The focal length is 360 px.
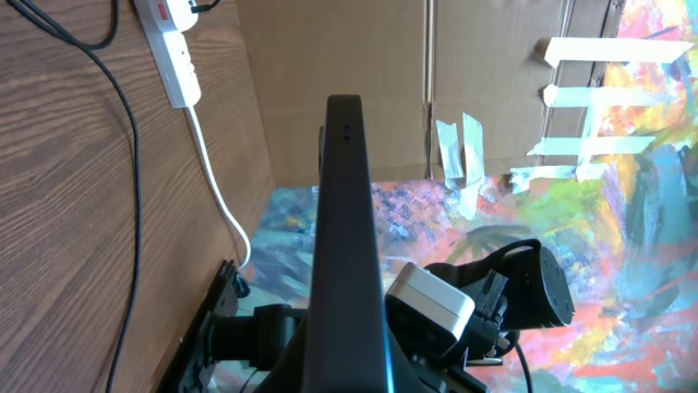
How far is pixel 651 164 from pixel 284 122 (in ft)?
3.366

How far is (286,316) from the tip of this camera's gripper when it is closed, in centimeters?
42.3

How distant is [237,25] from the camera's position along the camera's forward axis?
794 millimetres

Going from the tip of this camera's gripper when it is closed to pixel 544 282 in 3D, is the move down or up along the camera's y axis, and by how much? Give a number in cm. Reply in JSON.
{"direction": "down", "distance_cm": 2.4}

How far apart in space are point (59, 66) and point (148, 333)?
0.306 metres

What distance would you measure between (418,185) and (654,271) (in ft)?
2.859

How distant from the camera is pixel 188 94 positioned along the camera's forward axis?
1.676 feet

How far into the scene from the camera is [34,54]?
1.000 feet

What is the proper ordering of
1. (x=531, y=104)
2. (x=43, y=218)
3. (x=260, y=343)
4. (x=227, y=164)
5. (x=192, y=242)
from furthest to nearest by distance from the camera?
(x=531, y=104) > (x=227, y=164) > (x=192, y=242) > (x=260, y=343) > (x=43, y=218)

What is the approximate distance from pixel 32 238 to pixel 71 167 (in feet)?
0.247

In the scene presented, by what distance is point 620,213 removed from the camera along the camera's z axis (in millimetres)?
1065

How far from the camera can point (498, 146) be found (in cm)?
95.4

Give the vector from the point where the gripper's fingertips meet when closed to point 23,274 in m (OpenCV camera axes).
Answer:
(-0.262, 0.029, 0.188)

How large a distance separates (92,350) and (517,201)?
104.0 centimetres

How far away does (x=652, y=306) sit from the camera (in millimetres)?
1233

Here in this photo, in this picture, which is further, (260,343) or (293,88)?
(293,88)

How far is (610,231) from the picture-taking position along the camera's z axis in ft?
3.598

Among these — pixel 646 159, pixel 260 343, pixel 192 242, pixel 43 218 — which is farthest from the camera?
pixel 646 159

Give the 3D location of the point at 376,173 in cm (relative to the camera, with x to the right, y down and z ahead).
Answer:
(7.5, -6.8, 99.9)

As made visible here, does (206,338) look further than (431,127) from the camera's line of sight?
No

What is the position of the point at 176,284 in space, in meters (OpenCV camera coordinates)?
(-0.243, 0.122, 0.492)

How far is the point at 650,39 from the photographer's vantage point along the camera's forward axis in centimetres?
82.3

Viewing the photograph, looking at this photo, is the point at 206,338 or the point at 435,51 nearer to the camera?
the point at 206,338

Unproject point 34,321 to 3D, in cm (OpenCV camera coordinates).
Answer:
(-26.0, 10.2, 28.9)

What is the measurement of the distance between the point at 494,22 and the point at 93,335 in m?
0.914

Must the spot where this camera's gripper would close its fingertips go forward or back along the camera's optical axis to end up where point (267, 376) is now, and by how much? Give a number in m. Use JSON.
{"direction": "back", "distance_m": 0.036}

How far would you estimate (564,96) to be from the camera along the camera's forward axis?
882 millimetres
